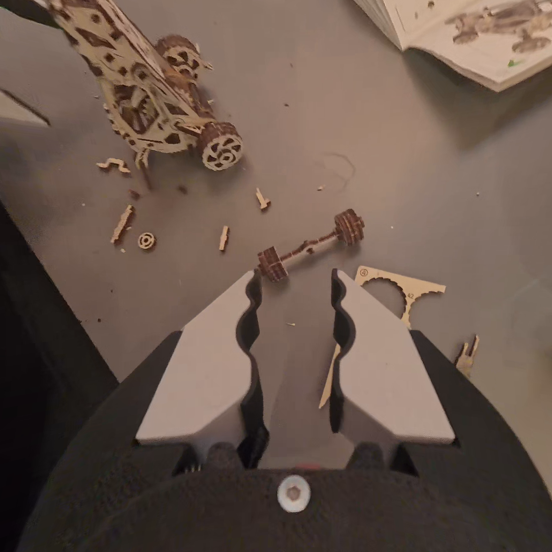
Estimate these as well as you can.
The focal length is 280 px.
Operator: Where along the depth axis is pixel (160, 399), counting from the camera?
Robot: approximately 2.8 inches
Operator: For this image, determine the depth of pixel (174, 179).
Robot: approximately 9.3 inches
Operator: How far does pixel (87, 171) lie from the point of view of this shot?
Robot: approximately 10.2 inches
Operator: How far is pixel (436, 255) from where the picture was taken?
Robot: approximately 6.9 inches
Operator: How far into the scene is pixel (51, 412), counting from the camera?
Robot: approximately 8.5 inches
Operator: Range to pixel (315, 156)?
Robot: approximately 8.4 inches
